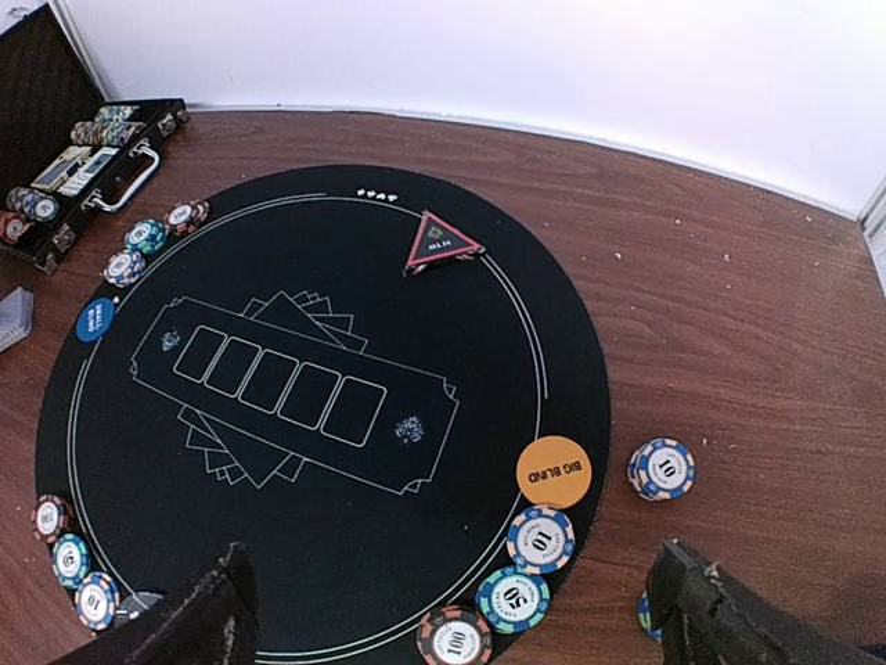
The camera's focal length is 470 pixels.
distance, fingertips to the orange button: 8.1 inches.
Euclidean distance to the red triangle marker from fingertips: 12.3 inches.
